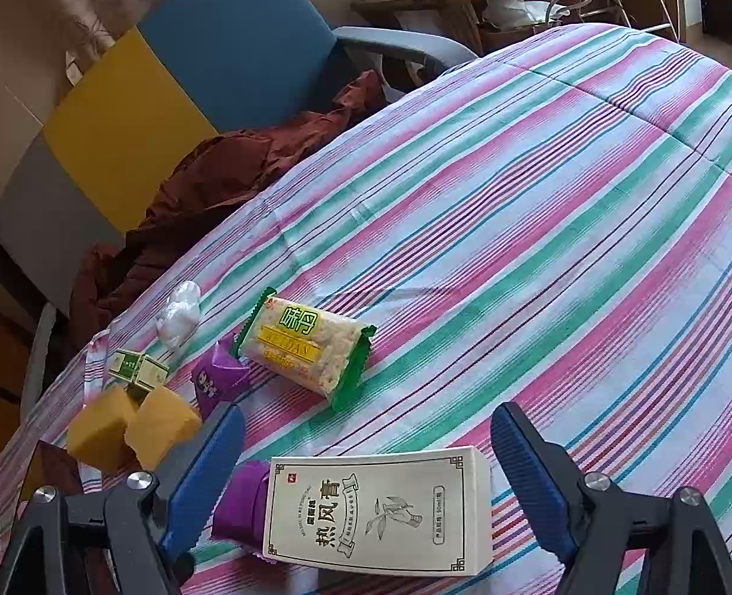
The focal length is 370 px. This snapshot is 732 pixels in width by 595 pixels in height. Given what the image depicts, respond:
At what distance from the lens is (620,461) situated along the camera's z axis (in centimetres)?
13.0

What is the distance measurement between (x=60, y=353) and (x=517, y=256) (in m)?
1.232

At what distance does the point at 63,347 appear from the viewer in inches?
33.78

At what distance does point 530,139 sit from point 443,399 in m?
0.227

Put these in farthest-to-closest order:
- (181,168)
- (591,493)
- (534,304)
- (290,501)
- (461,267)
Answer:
1. (181,168)
2. (461,267)
3. (534,304)
4. (290,501)
5. (591,493)

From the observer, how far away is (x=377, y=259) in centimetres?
27.1

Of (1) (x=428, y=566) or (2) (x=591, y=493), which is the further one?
(1) (x=428, y=566)

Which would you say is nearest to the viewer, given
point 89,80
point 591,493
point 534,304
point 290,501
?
point 591,493

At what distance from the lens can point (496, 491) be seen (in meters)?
0.151

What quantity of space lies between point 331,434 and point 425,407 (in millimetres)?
60

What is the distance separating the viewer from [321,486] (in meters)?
0.142

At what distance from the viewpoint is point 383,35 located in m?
0.605

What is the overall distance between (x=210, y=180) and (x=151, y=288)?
0.177 meters

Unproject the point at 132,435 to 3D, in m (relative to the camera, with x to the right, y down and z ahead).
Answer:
(-0.187, 0.110, 0.235)

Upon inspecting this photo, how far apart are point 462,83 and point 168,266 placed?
0.470 m

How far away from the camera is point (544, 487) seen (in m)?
0.072

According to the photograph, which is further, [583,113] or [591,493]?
[583,113]

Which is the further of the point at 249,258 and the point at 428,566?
the point at 249,258

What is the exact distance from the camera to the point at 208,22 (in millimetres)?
624

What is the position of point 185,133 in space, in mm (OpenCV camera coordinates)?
(-436, -398, 745)

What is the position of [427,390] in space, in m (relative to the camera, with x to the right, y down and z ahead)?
(0.034, 0.052, 0.201)

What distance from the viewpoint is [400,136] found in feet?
1.135

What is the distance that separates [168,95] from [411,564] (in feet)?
3.117
